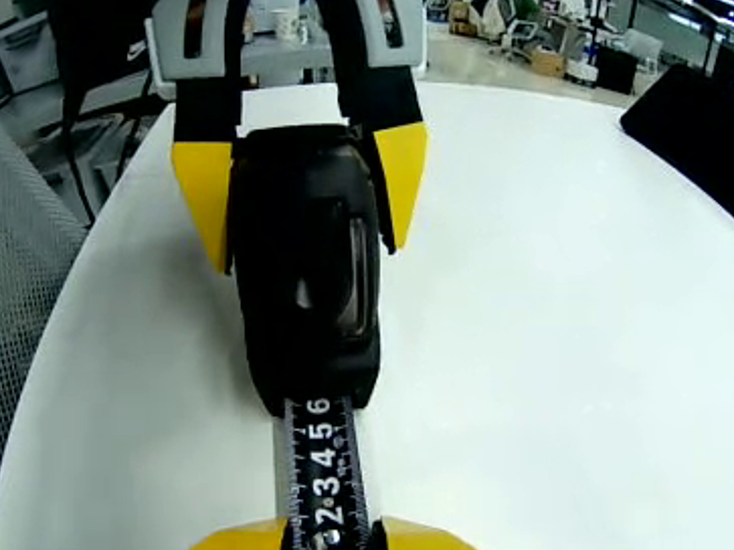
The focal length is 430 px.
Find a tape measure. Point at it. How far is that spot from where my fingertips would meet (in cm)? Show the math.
Where the fingertips would meet: at (333, 515), depth ≈ 12.5 cm
Tape measure: at (326, 486), depth ≈ 12.1 cm
Ahead = object depth − fingertip depth = 12.1 − 12.5 = -0.4 cm
Right of the fingertips ≈ -0.2 cm
Down from the fingertips ≈ -1.2 cm
Total distance = √(ahead² + right² + down²) = √((-0.4)² + (-0.2)² + (-1.2)²) = 1.3 cm
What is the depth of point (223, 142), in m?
0.13
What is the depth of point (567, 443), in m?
0.14
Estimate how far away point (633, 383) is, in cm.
15.7
